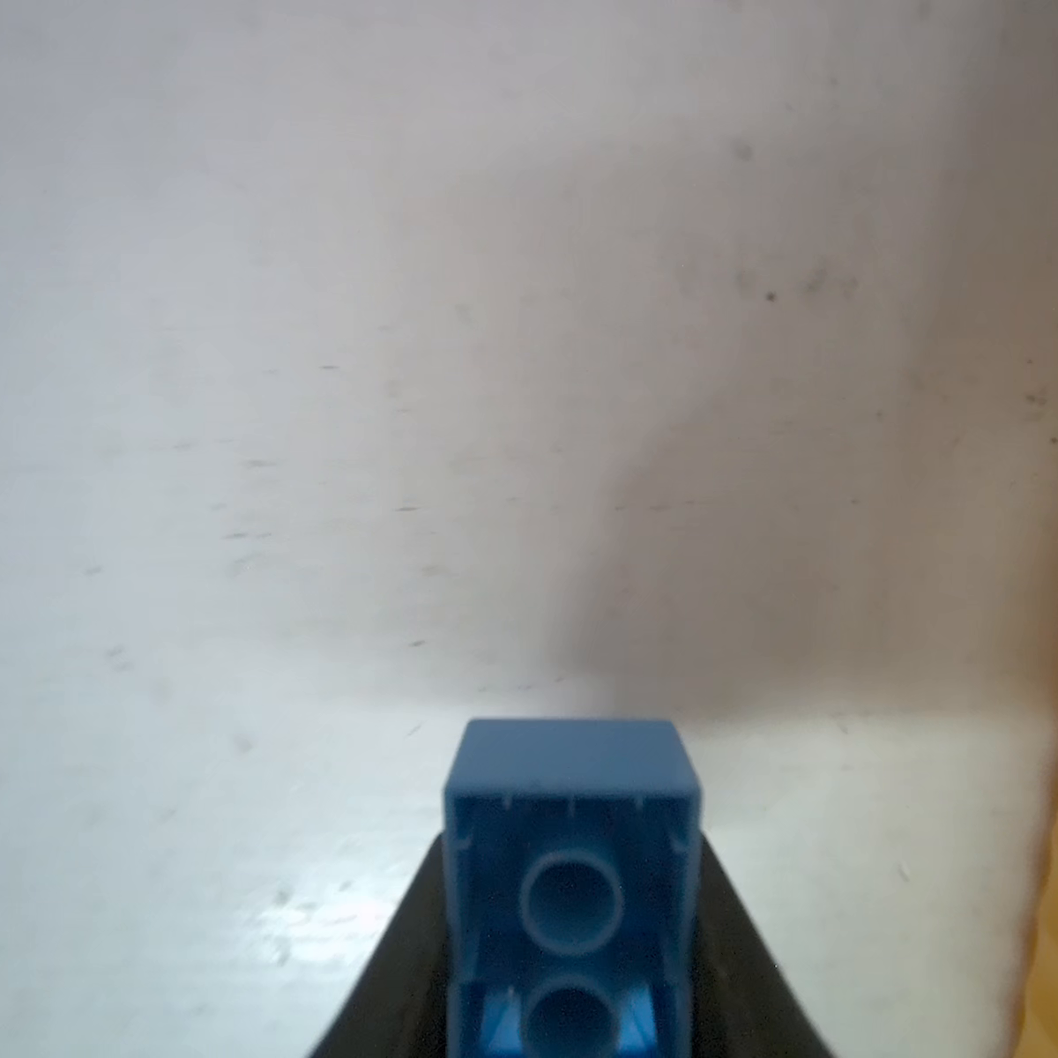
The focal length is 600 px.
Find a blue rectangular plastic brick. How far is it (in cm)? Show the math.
Location: (569, 799)
Edge pixels: (447, 888), (696, 888)
Size in the image = 696 − 447 = 249 px
Actual size ≈ 3.0 cm
Distance = focal length × actual size / size in the image = 600 × 3.0 / 249 = 7.2 cm
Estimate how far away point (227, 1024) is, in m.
0.137
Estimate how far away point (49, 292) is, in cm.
12.7
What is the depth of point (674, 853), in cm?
7.3
